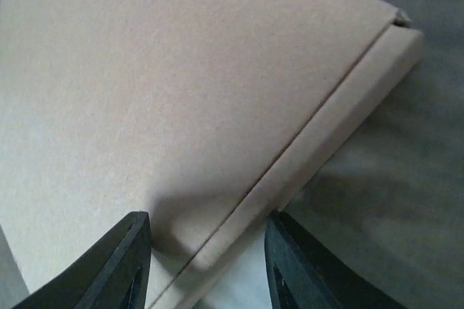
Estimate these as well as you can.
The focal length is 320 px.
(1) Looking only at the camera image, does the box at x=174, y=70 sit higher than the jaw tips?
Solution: Yes.
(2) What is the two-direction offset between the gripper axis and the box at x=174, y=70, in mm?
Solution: Move 11 millimetres to the left and 42 millimetres up.
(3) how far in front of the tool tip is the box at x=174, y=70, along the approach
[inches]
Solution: Approximately 0.9 inches.
